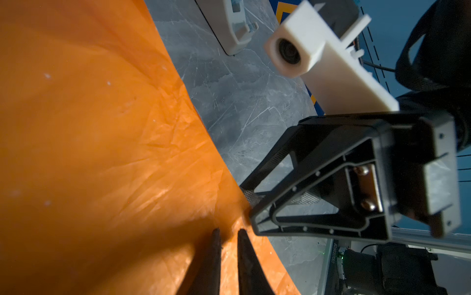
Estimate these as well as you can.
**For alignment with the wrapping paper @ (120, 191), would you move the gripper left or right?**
Confirmed: left.

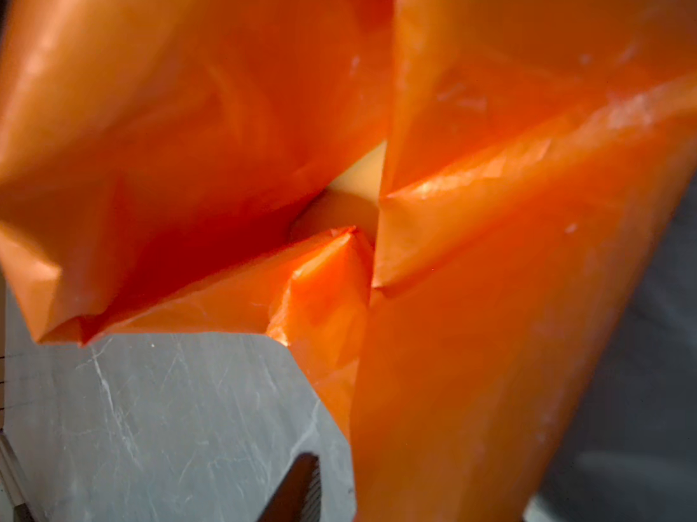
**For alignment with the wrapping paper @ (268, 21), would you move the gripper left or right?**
Confirmed: left.

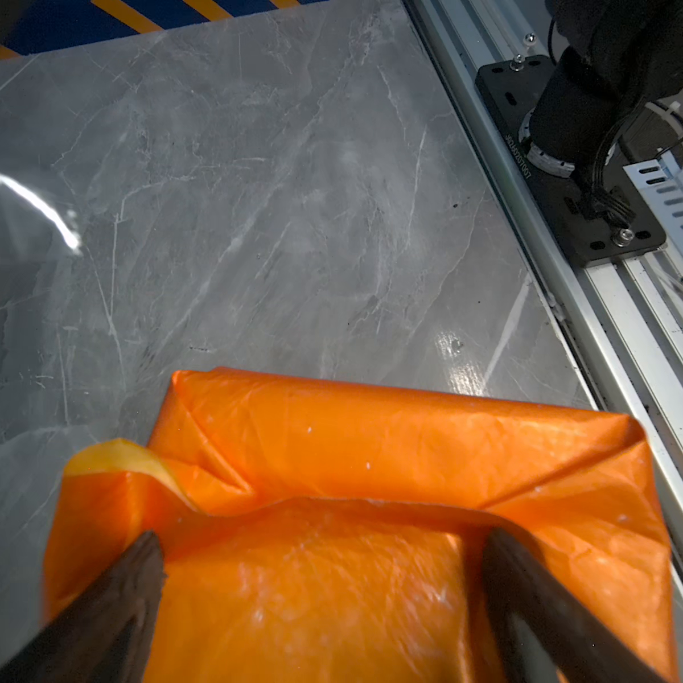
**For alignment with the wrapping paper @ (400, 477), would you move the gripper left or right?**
Confirmed: right.

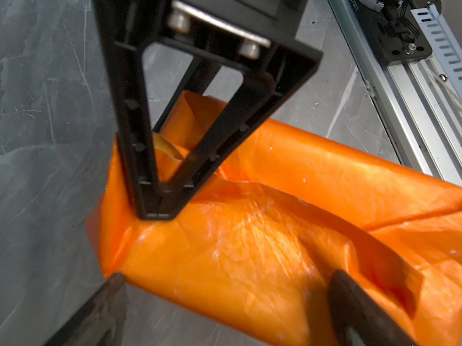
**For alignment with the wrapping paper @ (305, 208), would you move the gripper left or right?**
Confirmed: right.

